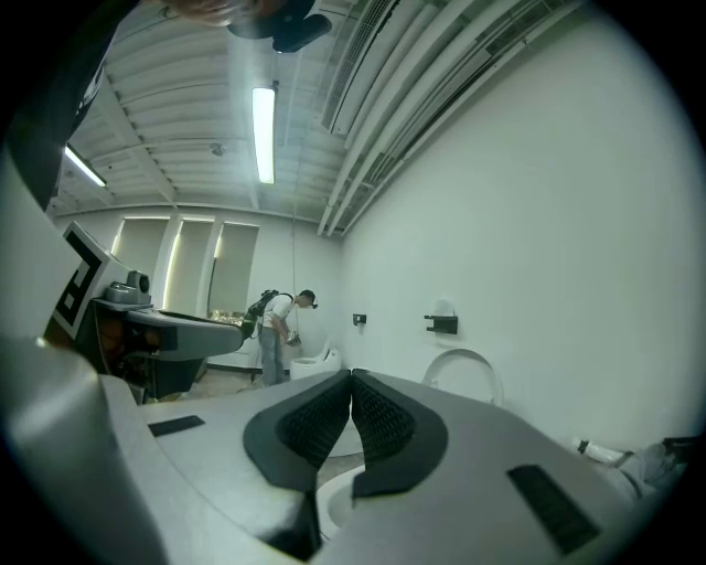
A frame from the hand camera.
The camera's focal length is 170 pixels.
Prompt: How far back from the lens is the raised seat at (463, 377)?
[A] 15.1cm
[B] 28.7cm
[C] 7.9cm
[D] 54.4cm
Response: D

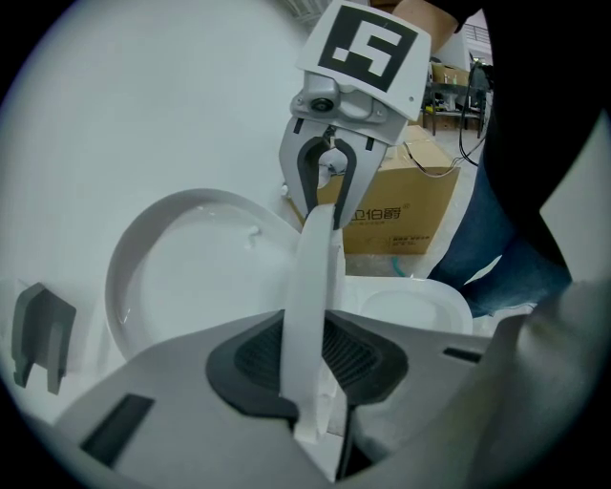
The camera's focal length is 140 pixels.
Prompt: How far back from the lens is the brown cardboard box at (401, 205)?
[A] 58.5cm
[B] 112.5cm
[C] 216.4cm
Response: A

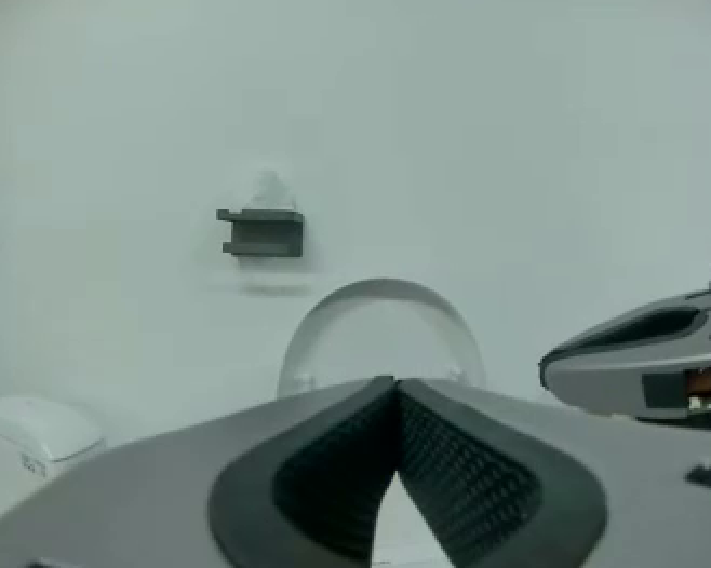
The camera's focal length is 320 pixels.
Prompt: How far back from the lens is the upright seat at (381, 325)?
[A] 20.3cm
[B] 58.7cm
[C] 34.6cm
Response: B

